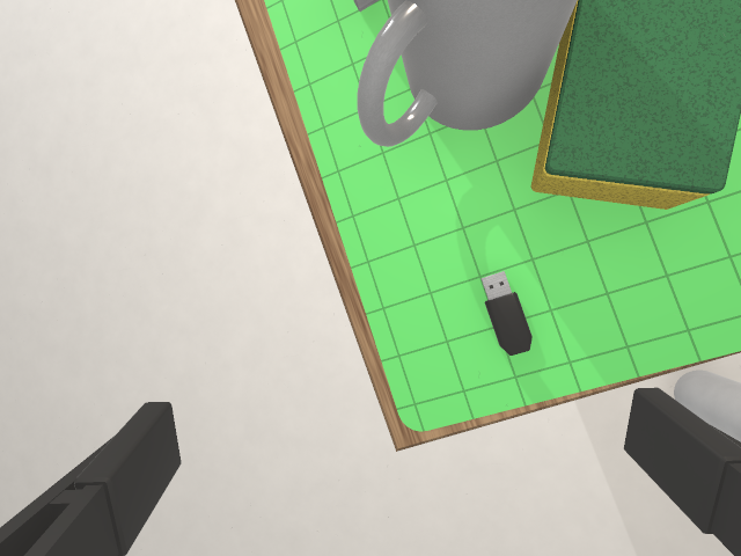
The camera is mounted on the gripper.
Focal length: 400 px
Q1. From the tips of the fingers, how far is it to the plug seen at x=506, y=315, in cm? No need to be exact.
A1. About 12 cm.

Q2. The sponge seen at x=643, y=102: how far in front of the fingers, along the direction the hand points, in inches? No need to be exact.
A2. I'd say 3 in.

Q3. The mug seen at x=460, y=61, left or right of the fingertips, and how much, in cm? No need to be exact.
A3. Around 3 cm to the right.

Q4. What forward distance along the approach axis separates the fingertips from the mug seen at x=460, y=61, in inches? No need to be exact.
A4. It's 3 in.

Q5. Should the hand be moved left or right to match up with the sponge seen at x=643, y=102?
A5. Confirmed: right.

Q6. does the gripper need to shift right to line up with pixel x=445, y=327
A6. Yes

